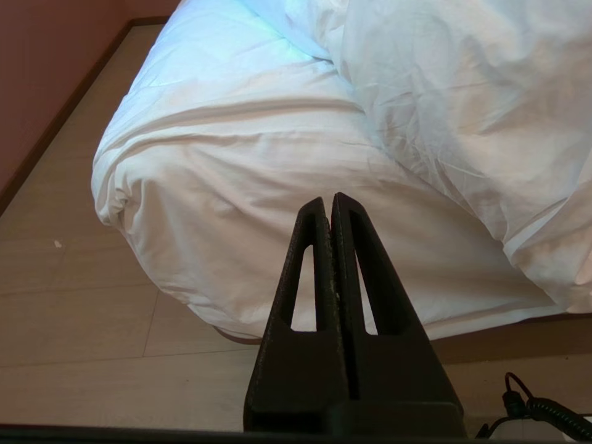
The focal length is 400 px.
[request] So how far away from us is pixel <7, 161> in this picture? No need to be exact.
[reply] 131 cm
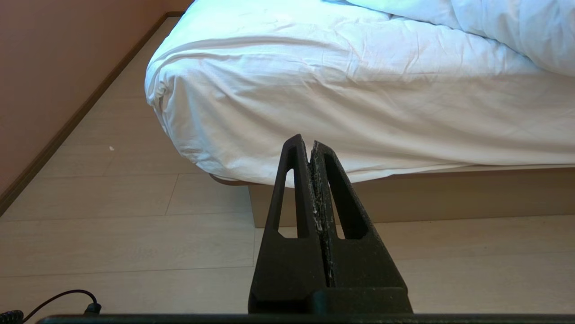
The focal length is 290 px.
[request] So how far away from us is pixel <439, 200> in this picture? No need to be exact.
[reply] 88 cm
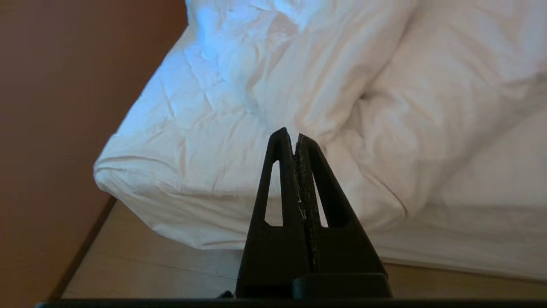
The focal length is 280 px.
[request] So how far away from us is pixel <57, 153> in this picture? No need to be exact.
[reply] 141 cm
